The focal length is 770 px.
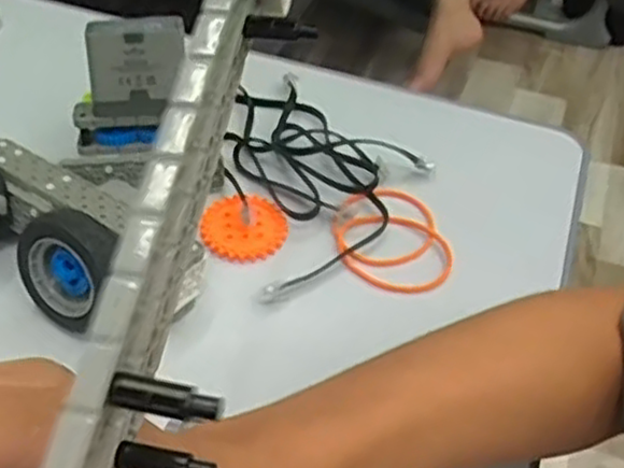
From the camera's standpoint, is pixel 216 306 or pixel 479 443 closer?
pixel 479 443

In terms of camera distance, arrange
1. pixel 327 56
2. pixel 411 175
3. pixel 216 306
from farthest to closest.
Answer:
pixel 327 56 > pixel 411 175 > pixel 216 306

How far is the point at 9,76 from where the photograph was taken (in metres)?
0.514

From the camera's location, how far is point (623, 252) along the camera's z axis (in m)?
1.282

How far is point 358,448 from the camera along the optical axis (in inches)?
9.86

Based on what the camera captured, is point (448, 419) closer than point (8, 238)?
Yes

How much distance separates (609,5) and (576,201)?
1.290 m

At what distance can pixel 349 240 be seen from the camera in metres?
0.464

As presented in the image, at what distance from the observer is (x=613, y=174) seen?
1.418 meters

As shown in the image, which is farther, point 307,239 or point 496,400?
point 307,239

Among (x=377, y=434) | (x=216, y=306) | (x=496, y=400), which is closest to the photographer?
(x=377, y=434)

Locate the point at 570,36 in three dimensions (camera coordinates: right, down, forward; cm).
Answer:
(53.9, -41.5, 166.4)

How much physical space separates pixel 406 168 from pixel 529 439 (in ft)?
0.723

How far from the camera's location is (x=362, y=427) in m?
0.256

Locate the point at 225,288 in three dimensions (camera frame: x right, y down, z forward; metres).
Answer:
(-0.048, 0.030, 0.425)

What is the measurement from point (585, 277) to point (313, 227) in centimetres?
95.7

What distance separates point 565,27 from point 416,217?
134.5 cm

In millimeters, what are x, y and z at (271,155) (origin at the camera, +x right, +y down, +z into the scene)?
(-26, -51, 498)

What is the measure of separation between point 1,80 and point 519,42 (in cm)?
134.5

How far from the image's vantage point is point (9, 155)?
1.408 ft

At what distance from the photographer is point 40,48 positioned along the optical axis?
53.1 centimetres

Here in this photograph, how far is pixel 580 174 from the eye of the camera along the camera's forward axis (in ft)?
1.617

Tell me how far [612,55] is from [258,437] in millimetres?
1541
